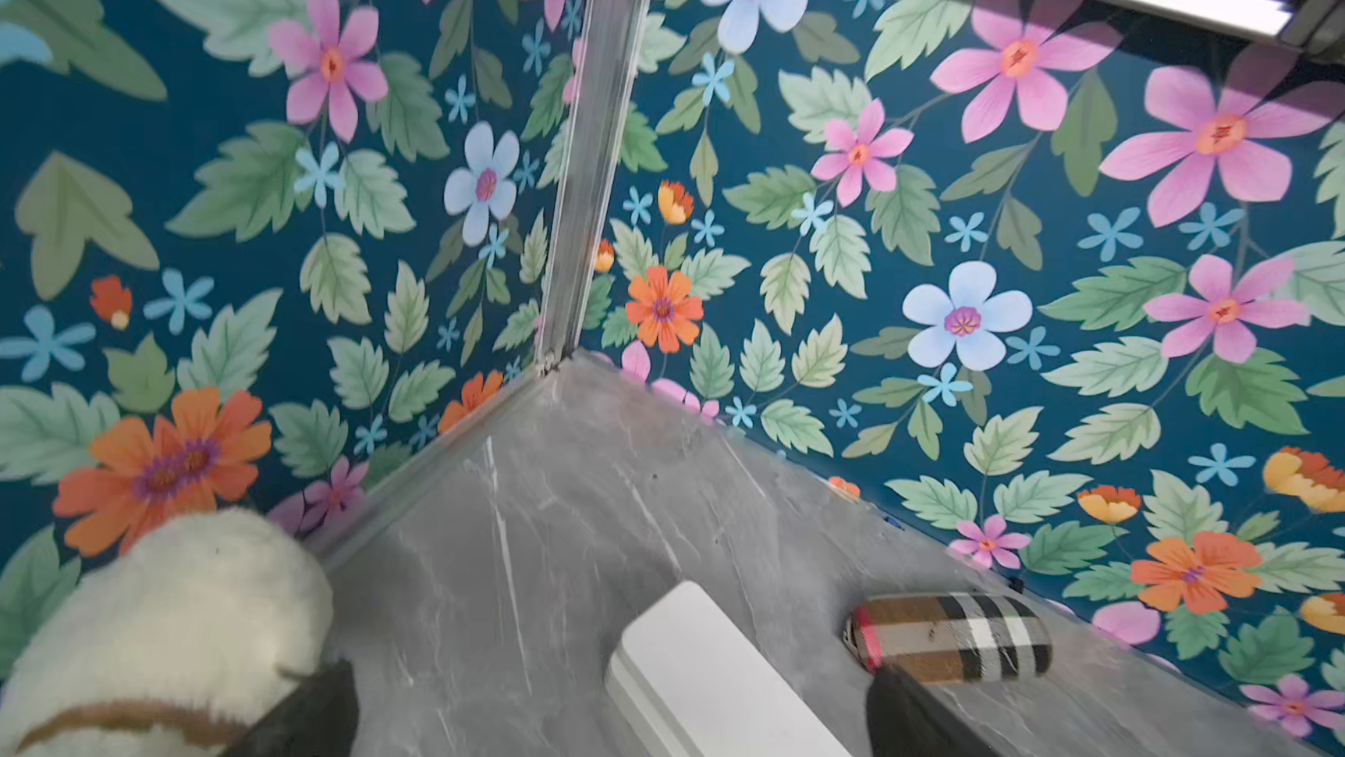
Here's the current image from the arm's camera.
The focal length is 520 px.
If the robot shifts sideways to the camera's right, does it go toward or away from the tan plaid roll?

toward

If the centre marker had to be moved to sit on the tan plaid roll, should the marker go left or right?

right

